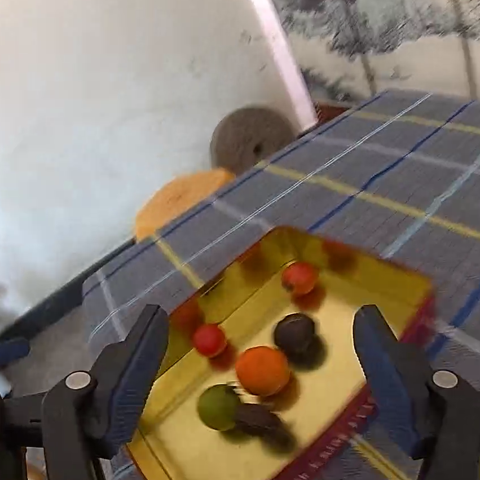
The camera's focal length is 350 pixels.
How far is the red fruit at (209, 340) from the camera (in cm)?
31.0
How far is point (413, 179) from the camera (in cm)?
40.3
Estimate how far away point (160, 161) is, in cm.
164.3
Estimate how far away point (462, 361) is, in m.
0.205
